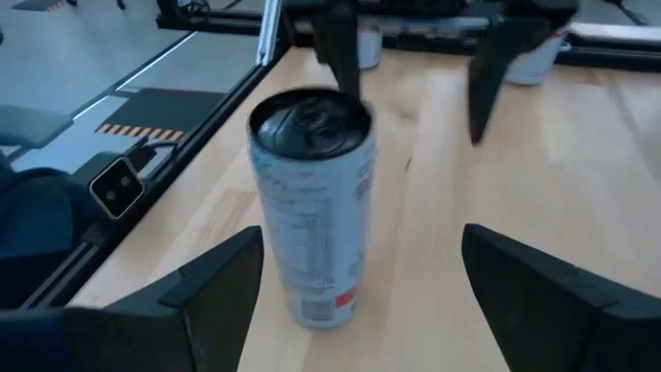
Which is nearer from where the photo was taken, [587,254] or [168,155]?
[587,254]

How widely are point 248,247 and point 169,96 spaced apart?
2.28 metres

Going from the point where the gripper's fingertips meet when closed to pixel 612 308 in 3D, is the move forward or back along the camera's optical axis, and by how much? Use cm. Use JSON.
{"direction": "back", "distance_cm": 5.1}

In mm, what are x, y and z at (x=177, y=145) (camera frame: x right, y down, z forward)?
(-172, -45, 377)

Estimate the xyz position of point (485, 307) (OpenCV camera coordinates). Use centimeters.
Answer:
(4.4, 3.4, 9.3)

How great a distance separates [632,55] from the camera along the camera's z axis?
482 millimetres

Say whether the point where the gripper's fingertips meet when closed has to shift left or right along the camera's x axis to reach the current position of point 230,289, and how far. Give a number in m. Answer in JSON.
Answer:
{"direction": "left", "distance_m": 0.033}

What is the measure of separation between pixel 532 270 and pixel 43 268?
343 mm

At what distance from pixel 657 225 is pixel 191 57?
2724 mm

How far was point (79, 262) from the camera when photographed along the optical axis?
26.8 cm

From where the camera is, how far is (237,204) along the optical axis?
31.8cm

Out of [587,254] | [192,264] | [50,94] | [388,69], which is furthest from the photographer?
[50,94]

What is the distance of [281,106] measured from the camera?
151mm

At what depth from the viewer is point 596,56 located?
48.9 cm

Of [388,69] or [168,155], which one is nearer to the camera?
[168,155]

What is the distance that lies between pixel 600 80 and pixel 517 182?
28.2 centimetres

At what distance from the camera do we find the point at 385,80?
1.599ft

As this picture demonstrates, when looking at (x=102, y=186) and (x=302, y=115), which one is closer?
(x=302, y=115)

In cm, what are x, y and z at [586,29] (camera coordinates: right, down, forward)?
(44.9, -27.2, 58.0)

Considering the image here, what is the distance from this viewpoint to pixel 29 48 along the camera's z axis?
2659 millimetres

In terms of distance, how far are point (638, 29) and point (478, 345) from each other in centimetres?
67.6

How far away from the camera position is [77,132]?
6.003 feet

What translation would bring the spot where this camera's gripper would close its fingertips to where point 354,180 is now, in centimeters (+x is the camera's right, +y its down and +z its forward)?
(0.1, -2.1, 3.7)

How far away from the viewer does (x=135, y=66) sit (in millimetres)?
2378

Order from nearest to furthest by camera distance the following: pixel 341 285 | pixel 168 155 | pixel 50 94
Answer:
pixel 341 285 → pixel 168 155 → pixel 50 94

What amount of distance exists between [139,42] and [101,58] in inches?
12.94

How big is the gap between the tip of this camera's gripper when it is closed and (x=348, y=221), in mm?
53
